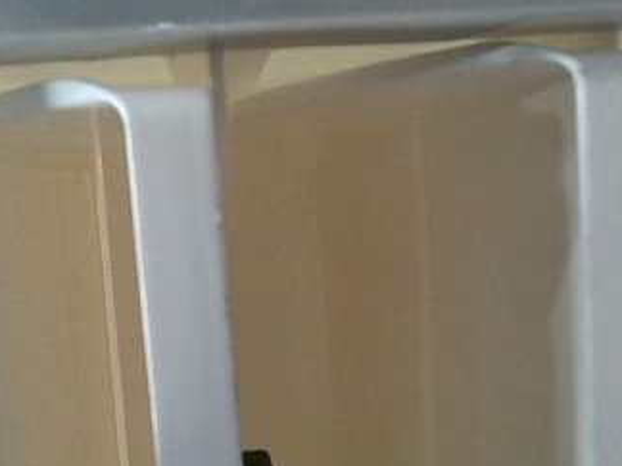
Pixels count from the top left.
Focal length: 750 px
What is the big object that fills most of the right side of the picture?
It looks like an open drawer with a tan inside and a pale grey front.
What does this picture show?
A blurry close-up of what look like two open drawers side by side, with pale grey edges and tan insides, below a grey surface.
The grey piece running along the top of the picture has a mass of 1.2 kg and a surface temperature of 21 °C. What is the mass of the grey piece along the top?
Its mass is 1.2 kg.
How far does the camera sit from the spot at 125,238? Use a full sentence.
From the lens, the spot at 125,238 is about 30.2cm away.
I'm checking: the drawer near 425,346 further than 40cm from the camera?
no
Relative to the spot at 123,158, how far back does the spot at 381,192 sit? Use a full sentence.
How much farther the spot at 381,192 is than the spot at 123,158 from the camera: 11.8cm.
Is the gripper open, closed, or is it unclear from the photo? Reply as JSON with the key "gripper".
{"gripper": "unclear"}
